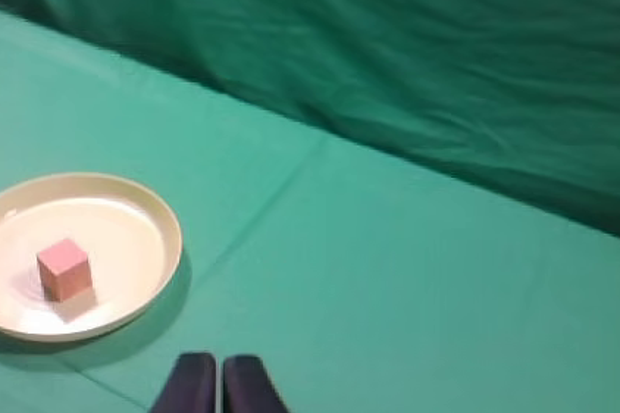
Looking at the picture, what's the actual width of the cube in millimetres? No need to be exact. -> 42 mm
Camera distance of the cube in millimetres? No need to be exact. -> 549 mm
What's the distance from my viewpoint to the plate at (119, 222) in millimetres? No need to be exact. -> 629 mm
